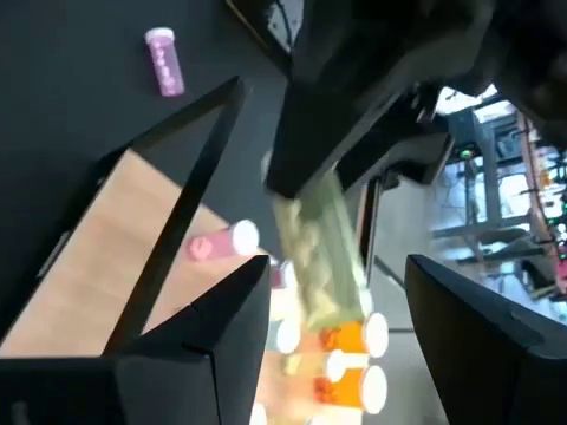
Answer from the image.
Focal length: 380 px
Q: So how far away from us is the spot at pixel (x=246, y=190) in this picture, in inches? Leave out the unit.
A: 18.3
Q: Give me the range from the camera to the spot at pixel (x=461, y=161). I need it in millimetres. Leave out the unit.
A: 3098
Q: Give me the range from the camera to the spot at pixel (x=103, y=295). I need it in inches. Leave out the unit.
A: 10.9
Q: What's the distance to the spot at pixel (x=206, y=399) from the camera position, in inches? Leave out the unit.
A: 2.1
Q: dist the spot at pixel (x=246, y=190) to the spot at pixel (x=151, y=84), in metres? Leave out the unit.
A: 0.152
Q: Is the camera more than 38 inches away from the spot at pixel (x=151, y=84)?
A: no
